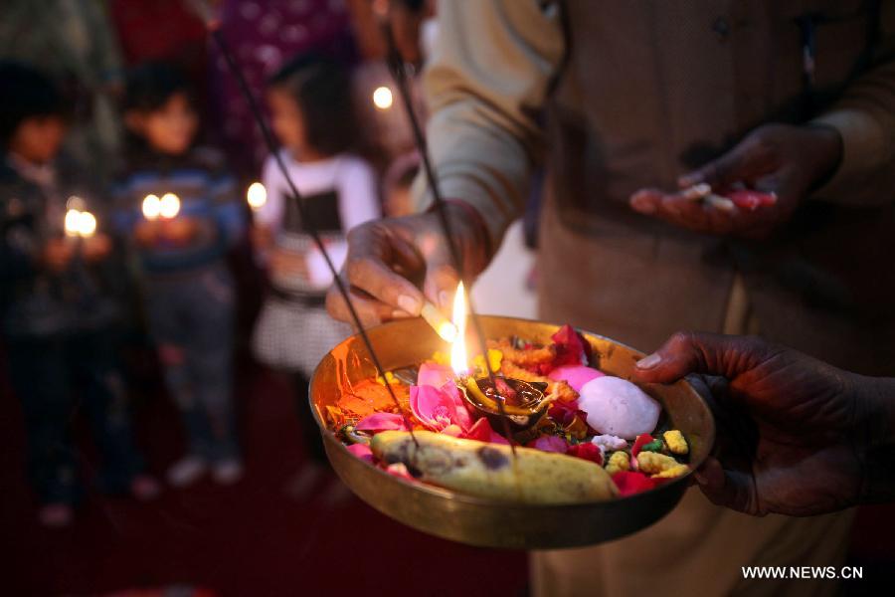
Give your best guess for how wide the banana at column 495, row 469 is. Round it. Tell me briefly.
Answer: For the banana at column 495, row 469, the width is 0.03m.
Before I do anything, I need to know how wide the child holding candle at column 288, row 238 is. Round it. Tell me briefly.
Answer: The breadth of the child holding candle at column 288, row 238 is about 0.25m.
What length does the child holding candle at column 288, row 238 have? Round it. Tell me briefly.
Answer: The estimated length of the child holding candle at column 288, row 238 is 0.90m.
